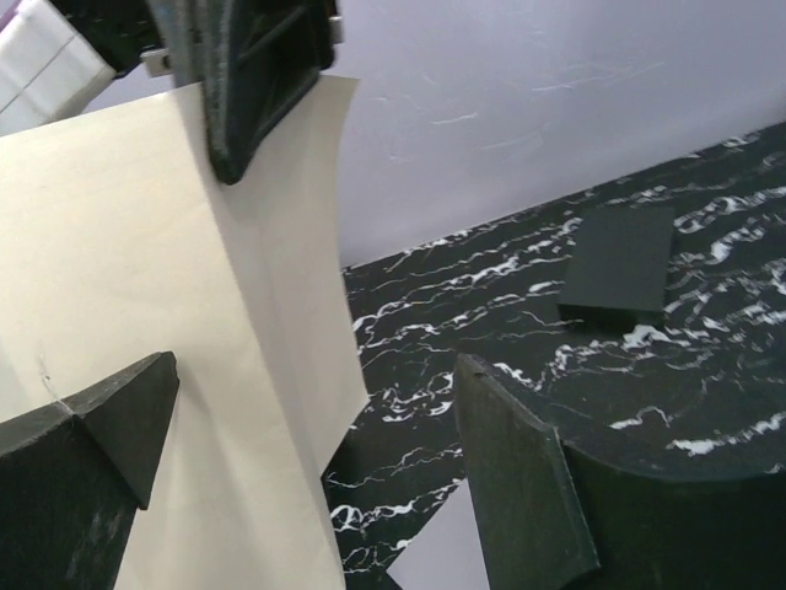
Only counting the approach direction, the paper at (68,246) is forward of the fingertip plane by 2.3 centimeters.
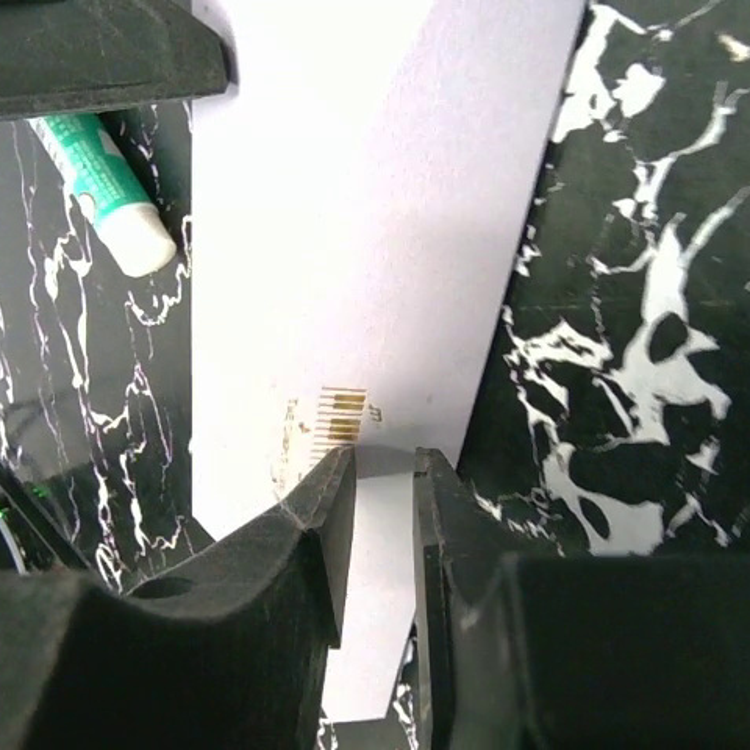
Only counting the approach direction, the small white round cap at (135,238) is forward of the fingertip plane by 8.3 centimeters.
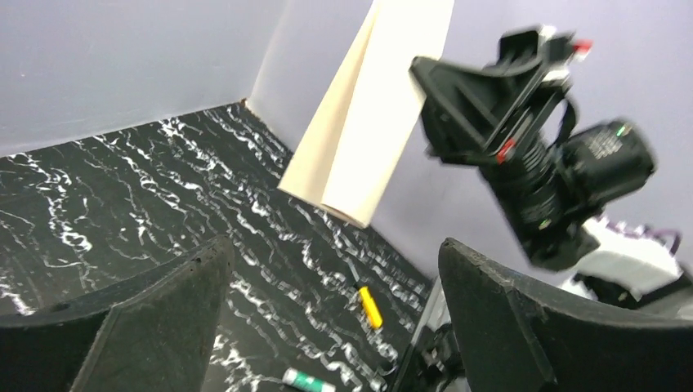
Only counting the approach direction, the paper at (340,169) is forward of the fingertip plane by 6.4 centimeters.
